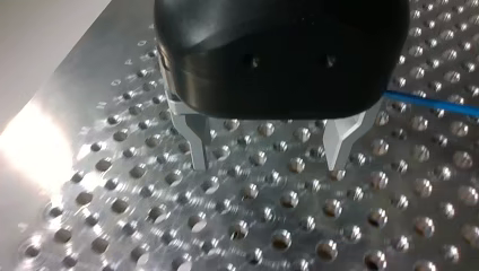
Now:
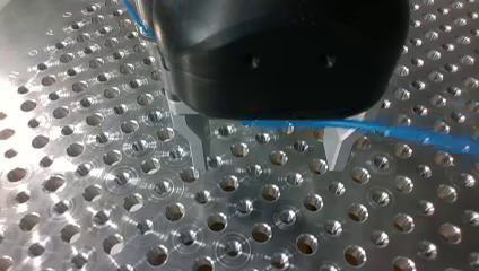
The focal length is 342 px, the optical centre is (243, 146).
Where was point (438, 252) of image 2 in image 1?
out of view
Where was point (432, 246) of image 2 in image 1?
out of view
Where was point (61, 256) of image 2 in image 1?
out of view
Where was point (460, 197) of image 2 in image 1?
out of view
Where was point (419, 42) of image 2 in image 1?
out of view
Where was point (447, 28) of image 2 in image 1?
out of view
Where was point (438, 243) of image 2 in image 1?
out of view
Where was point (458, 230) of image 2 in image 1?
out of view
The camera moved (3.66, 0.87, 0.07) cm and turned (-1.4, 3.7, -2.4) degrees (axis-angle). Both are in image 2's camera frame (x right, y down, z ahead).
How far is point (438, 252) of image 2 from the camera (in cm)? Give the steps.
Match in image 1: out of view, so can't triangulate
Estimated depth ≈ 14.7 cm
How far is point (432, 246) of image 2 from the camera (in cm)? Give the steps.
Match in image 1: out of view, so can't triangulate
Estimated depth ≈ 14.8 cm
